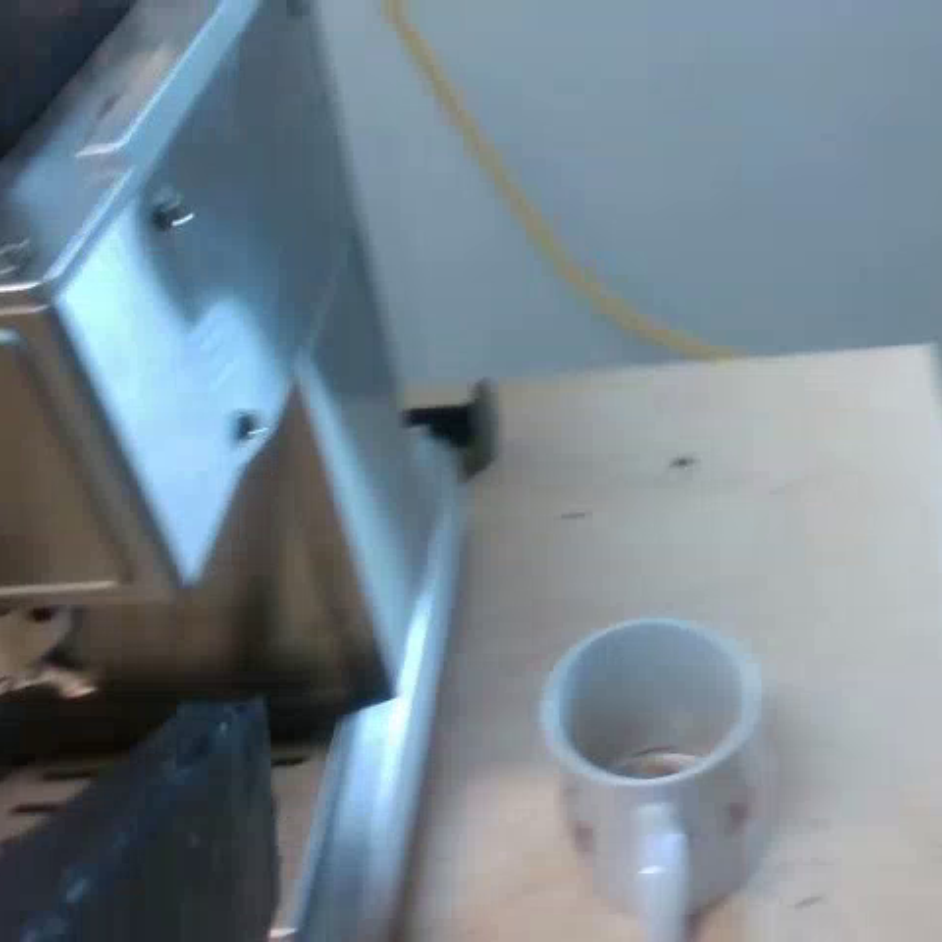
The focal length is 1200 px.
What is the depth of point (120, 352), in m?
0.313
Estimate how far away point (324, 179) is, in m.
0.490
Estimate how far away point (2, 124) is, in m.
0.334
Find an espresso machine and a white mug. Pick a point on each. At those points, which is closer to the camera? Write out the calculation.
Espresso machine: at (207, 511), depth ≈ 35.6 cm
White mug: at (652, 731), depth ≈ 51.8 cm
Compare the depths: 35.6 < 51.8
Answer: espresso machine
